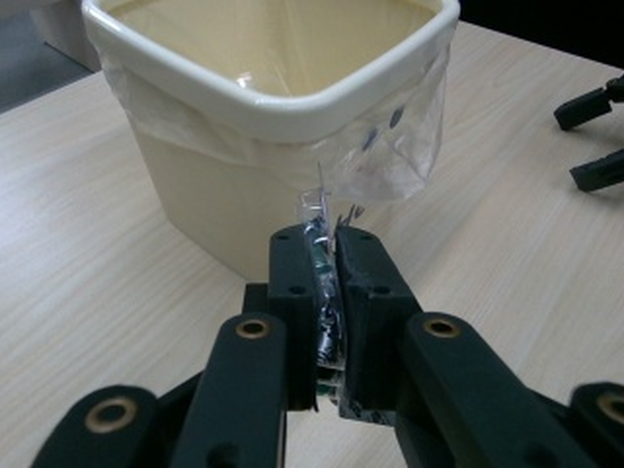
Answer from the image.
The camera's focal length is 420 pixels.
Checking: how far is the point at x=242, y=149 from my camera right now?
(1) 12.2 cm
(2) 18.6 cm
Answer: 2
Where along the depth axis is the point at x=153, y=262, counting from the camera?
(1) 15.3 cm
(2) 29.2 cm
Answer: 2
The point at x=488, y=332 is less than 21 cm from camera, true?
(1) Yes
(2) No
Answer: 2
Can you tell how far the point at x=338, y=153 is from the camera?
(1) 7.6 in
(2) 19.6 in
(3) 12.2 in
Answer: 1
